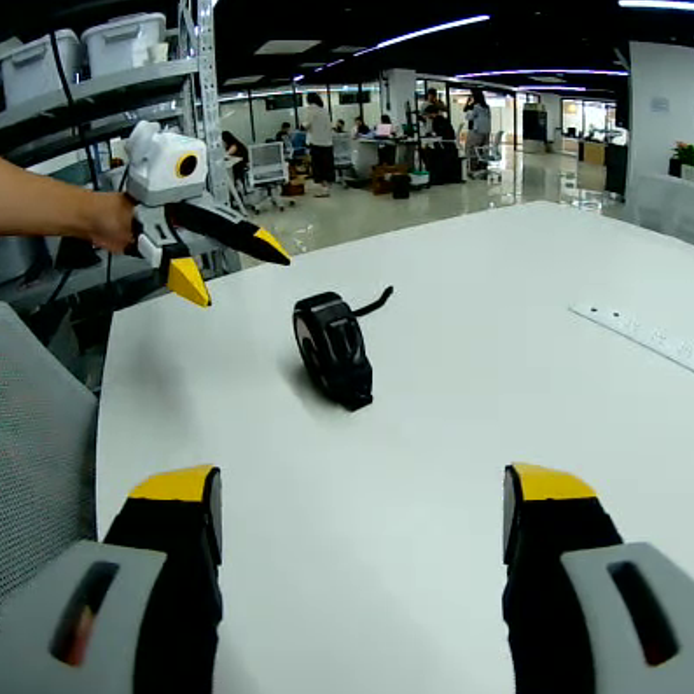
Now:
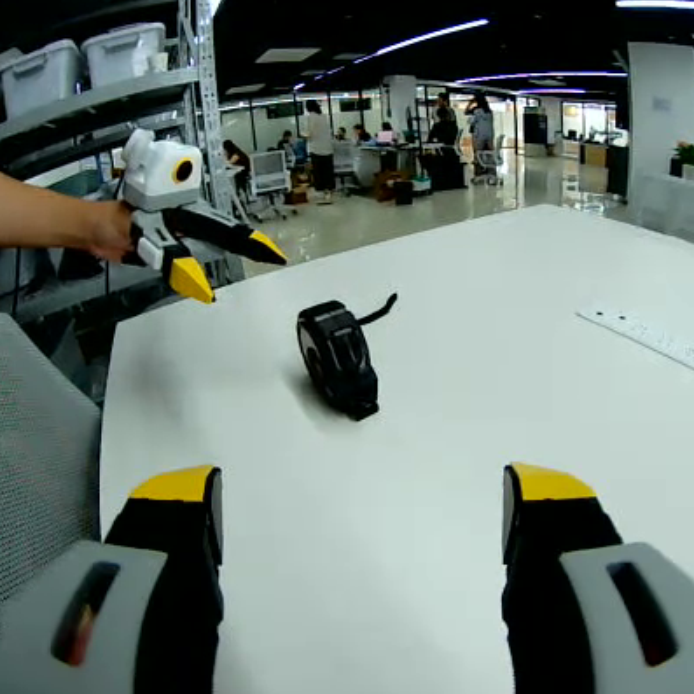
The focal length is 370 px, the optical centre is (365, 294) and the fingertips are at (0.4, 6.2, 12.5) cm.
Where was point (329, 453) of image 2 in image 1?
[325, 446]
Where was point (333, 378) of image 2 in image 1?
[328, 368]
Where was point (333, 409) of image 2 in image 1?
[328, 400]
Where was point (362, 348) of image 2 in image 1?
[357, 339]
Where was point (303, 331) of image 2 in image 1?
[299, 321]
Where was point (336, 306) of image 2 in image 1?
[332, 297]
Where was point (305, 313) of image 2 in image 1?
[301, 304]
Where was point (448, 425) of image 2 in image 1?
[441, 418]
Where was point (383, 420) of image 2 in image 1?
[378, 414]
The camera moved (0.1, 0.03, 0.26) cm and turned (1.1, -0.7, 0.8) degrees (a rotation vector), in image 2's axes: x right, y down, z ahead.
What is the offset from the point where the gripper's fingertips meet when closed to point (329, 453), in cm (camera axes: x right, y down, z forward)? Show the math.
Match in image 1: (325, 446)
Lens distortion: small
Corrected for the turn = (325, 446) rotated by (-1.1, 0.7, -0.8) degrees = (331, 455)
Disparity in x = 331 - 329 = 2 px, too small to triangulate
Depth by eye ≈ 28.5 cm
Right of the camera ≈ -3.0 cm
Down from the camera ≈ 13.1 cm
Offset = (right, down, depth) - fingertips = (-3.0, 13.1, 28.5) - (0.4, 6.2, 12.5) = (-3.4, 6.9, 16.0) cm
Between the fingers? no
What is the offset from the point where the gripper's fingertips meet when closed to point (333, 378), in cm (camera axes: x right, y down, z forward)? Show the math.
Match in image 1: (328, 368)
Lens distortion: small
Corrected for the turn = (328, 368) rotated by (-1.1, 0.7, -0.8) degrees = (334, 376)
Disparity in y = 376 - 378 = -2 px, too small to triangulate
Depth by eye ≈ 31.7 cm
Right of the camera = (x - centre x) * depth / focal length = (333 - 365) * 31.7 / 370 = -2.7 cm
Down from the camera = (y - centre y) * depth / focal length = (378 - 294) * 31.7 / 370 = 7.2 cm
Offset = (right, down, depth) - fingertips = (-2.7, 7.2, 31.7) - (0.4, 6.2, 12.5) = (-3.1, 1.0, 19.2) cm
Between the fingers? no
